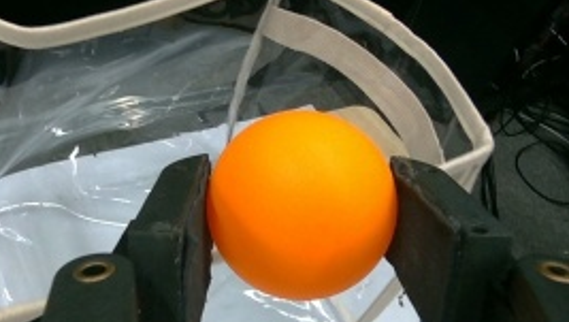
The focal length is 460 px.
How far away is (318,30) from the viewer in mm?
320

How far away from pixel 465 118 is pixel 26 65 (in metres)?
0.233

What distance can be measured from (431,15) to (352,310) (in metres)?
1.270

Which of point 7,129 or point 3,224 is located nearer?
point 7,129

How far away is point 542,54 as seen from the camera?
5.565 ft

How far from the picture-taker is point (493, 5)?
1397 mm

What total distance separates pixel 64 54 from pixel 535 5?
4.858 ft

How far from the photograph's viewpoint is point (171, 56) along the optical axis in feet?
0.961

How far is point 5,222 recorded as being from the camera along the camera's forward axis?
0.351 m

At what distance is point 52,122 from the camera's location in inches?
11.92

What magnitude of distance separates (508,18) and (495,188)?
20.22 inches

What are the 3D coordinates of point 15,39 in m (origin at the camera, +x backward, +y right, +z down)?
(-0.204, -0.122, -0.055)

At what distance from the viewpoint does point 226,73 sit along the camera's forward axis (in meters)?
0.355

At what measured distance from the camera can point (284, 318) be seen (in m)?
0.360

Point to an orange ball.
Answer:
(301, 201)

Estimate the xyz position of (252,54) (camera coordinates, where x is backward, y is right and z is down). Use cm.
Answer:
(-34.5, -2.4, -7.9)

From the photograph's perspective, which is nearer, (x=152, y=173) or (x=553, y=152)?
(x=152, y=173)

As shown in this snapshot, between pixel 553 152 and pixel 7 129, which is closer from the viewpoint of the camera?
pixel 7 129
